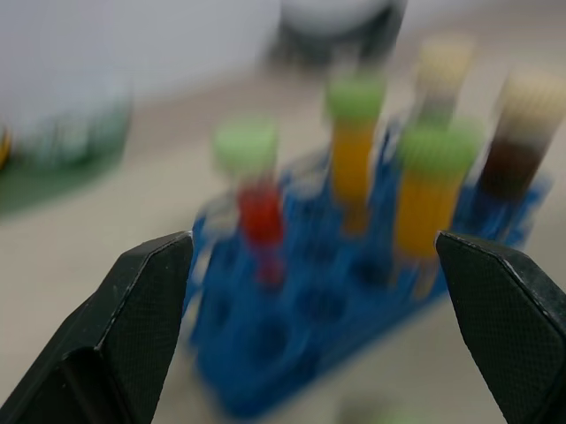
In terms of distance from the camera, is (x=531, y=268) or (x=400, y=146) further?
(x=400, y=146)

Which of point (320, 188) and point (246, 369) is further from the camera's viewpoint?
point (320, 188)

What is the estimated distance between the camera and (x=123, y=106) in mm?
476

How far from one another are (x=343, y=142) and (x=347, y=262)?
0.07 m

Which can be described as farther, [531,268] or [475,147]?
[475,147]

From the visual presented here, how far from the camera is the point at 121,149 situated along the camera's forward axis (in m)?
0.43

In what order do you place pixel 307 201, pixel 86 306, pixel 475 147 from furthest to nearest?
1. pixel 307 201
2. pixel 475 147
3. pixel 86 306

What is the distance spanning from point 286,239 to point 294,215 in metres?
0.02

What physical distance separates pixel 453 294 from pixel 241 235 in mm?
155

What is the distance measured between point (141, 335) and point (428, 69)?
22.2 centimetres

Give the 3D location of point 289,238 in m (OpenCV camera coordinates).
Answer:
(0.004, 0.016, 0.224)

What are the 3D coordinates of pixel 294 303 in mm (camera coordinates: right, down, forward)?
(6, 48, 188)

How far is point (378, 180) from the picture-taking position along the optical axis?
25.5cm

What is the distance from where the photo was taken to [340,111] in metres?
0.20

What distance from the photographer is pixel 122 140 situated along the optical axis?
45.2 centimetres

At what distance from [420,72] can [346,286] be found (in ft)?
0.47

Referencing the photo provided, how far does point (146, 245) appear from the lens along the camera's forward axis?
82mm

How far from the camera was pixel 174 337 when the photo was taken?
0.277ft

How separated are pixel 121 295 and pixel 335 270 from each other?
15.0 centimetres

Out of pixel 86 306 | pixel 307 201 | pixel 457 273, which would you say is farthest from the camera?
pixel 307 201

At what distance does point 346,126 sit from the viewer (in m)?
0.21

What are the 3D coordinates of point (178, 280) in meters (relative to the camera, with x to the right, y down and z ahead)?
(-0.026, 0.017, 0.088)

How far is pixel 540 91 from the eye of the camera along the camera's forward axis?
17.4 centimetres
